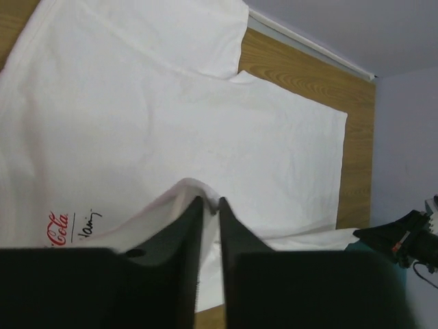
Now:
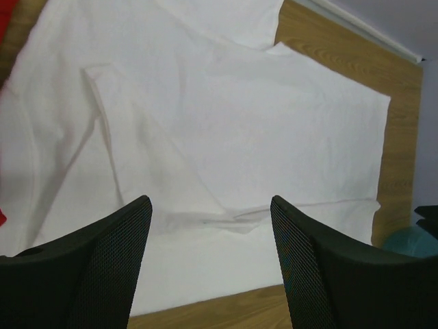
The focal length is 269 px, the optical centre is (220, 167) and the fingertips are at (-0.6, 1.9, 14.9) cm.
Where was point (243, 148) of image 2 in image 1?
[212, 171]
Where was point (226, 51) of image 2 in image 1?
[192, 82]
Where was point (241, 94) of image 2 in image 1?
[208, 121]
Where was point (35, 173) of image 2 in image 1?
[11, 220]
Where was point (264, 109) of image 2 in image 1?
[230, 133]
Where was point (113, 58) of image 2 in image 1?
[81, 95]
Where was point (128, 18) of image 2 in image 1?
[95, 56]
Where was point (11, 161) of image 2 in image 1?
out of view
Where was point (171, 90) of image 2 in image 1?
[140, 121]
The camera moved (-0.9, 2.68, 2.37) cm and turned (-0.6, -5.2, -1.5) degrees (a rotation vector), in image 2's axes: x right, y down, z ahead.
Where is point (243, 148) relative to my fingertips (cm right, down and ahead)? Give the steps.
In image 1: (212, 171)
Lens distortion: small
Without the rotation = (212, 171) rotated by (0.6, 5.2, 1.5) degrees = (236, 168)
Parallax in y = 168 - 148 = 20 px
Pixels from centre = 168 - 167 = 1 px
Depth = (focal length · move down - pixels from centre · move ahead) / parallax = (269 · 2.68 - 1 · 2.37) / 20 = (720.92 - 2.37) / 20 = 718.55 / 20 = 35.9 cm
Right of the camera = (x - centre x) · depth / focal length = (243 - 220) · 35.9 / 269 = 3.1 cm
Down from the camera = (y - centre y) · depth / focal length = (148 - 167) · 35.9 / 269 = -2.5 cm
From the fingertips = (right, down, depth) - fingertips = (3.1, -2.5, 35.9) - (-0.6, 1.9, 14.9) = (3.7, -4.4, 21.0) cm
Between the fingers? no
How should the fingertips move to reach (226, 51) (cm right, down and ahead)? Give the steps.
In image 1: (192, 82)
Lens distortion: small
Without the rotation = (192, 82) rotated by (0.6, 5.2, 1.5) degrees = (219, 79)
Parallax in y = 79 - 51 = 28 px
Pixels from centre = 79 - 167 = -88 px
Depth = (focal length · move down - pixels from centre · move ahead) / parallax = (269 · 2.68 - (-88) · 2.37) / 28 = (720.92 - (-208.56)) / 28 = 929.48 / 28 = 33.2 cm
Right of the camera = (x - centre x) · depth / focal length = (226 - 220) · 33.2 / 269 = 0.7 cm
Down from the camera = (y - centre y) · depth / focal length = (51 - 167) · 33.2 / 269 = -14.3 cm
From the fingertips = (right, down, depth) - fingertips = (0.7, -14.3, 33.2) - (-0.6, 1.9, 14.9) = (1.3, -16.2, 18.3) cm
Between the fingers? no
